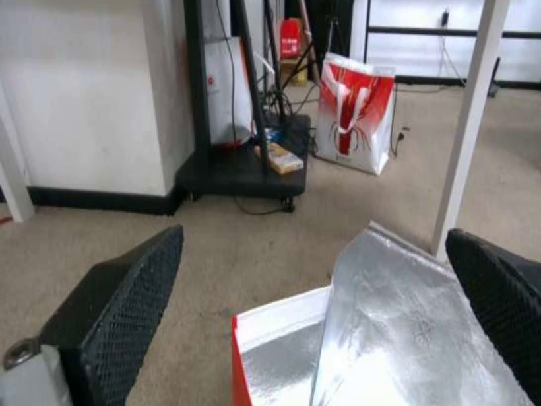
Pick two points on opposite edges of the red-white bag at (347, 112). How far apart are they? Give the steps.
Actual size ≈ 28.3 cm
Opposite edges: (319, 110), (391, 117)
Size in pixels = √((391 − 319)² + (117 − 110)²) = 72 px
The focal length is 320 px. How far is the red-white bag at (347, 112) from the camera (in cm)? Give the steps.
Depth = focal length × actual size ÷ size in pixels = 320 × 28.3 ÷ 72 = 125.8 cm
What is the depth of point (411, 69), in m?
2.68
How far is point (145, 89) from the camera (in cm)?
85.8
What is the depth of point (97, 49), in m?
0.83
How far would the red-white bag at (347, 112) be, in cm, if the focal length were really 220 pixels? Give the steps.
Depth = focal length × actual size ÷ size in pixels = 220 × 28.3 ÷ 72 = 86.5 cm
